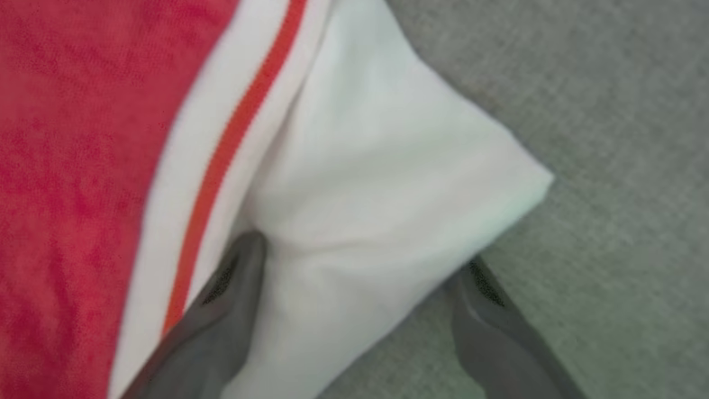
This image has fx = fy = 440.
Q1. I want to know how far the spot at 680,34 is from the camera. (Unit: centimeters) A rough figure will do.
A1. 8

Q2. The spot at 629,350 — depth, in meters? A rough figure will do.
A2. 0.09

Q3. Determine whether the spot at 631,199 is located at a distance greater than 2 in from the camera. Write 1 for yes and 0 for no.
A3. 1

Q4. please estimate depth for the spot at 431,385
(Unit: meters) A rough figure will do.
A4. 0.09

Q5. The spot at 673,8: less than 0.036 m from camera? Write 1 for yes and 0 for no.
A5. 0

